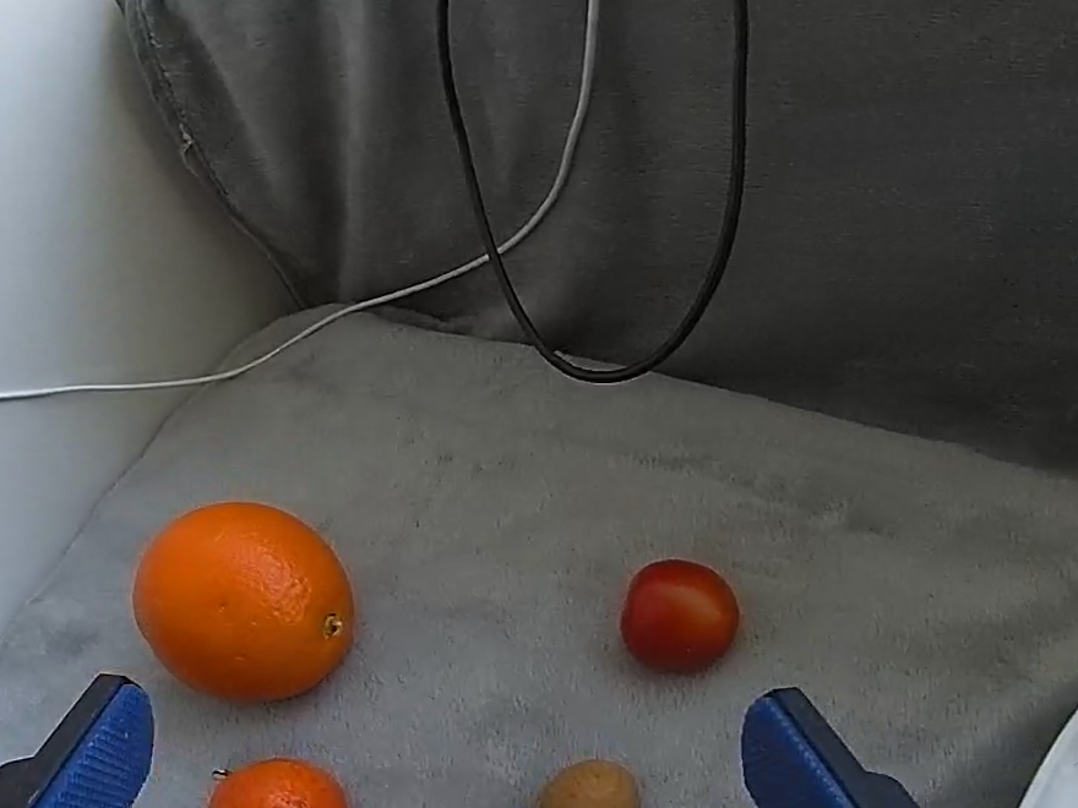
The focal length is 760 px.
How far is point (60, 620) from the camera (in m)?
0.301
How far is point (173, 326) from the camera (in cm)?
35.9
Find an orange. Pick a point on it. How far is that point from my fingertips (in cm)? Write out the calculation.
Where the fingertips would meet: pixel (446, 686), depth ≈ 12.9 cm
Orange: pixel (240, 598), depth ≈ 21.1 cm
Forward = object depth - fingertip depth = 21.1 - 12.9 = 8.2 cm
Right of the fingertips ≈ -5.9 cm
Down from the fingertips ≈ -0.2 cm
Straight-line distance = sqrt(forward^2 + right^2 + down^2) = sqrt(8.2^2 + (-5.9)^2 + (-0.2)^2) = 10.1 cm
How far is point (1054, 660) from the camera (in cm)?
15.3
